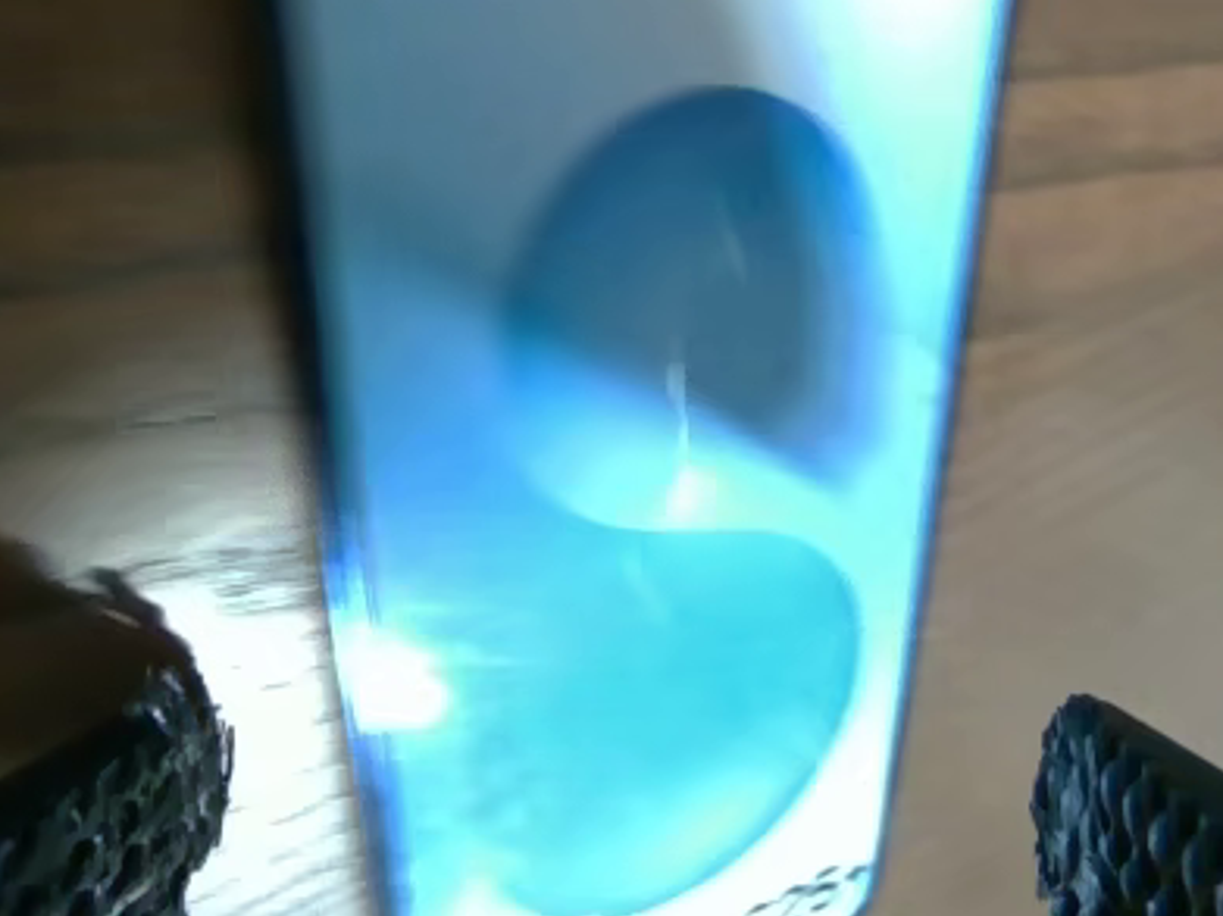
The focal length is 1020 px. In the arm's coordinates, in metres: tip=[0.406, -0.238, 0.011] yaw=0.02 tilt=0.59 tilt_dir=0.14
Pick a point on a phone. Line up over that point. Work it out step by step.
Phone: pixel (639, 39)
Going straight down, the gripper lands at: (533, 671)
Error right in the picture ≈ 0.010 m
Error up in the picture ≈ 0.063 m
Picture right, in the arm's axes = (cos(yaw), sin(yaw)) = (cos(0.02), sin(0.02)) = (1.000, 0.020)
Picture up, in the arm's axes = (-sin(yaw), cos(yaw)) = (-0.020, 1.000)
Move = error right × picture right + error up × picture up = 0.010 × (1.000, 0.020) + 0.063 × (-0.020, 1.000) = (0.009, 0.063) m
Target = tip + move = (0.406, -0.238) + (0.009, 0.063) = (0.415, -0.175) m
Length of the move = √(0.009² + 0.063²) = 0.064 m
Lined up already (within 0.02 m)? 0.064 ≥ 0.02, so no
